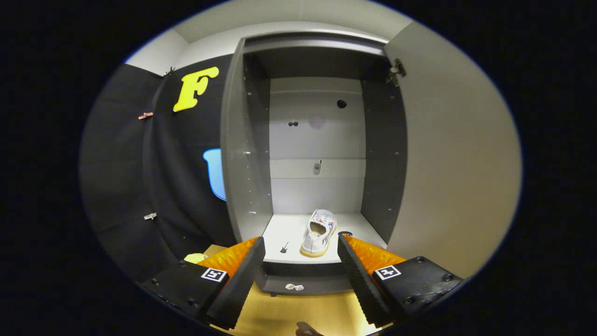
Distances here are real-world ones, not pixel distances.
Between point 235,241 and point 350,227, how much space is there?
59.5 cm

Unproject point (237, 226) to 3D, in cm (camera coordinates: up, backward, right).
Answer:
(-11.9, -26.8, -12.9)

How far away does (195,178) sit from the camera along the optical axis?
612 millimetres

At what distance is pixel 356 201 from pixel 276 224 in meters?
0.31

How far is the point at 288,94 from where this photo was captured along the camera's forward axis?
0.49 m

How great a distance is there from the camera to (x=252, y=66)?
285mm

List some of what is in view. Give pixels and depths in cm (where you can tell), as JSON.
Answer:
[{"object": "light ceiling", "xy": [289, 14]}, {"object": "pale wall", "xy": [158, 53]}, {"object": "open shoe cabinet", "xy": [242, 140], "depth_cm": 30.5}]

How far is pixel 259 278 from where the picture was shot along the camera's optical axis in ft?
1.07

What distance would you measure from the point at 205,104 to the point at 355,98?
0.69 metres

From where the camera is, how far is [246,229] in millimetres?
303

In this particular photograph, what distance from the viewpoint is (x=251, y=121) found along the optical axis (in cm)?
34.7

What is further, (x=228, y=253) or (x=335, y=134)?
(x=335, y=134)

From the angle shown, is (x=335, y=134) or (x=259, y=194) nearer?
(x=259, y=194)

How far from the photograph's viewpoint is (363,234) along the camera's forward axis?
37.4cm

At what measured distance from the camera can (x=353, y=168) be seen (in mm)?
530

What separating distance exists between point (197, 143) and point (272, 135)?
0.40 m

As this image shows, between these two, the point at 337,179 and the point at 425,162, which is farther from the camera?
the point at 337,179

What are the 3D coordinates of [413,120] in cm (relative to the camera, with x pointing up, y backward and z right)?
(11.7, -21.7, 21.3)
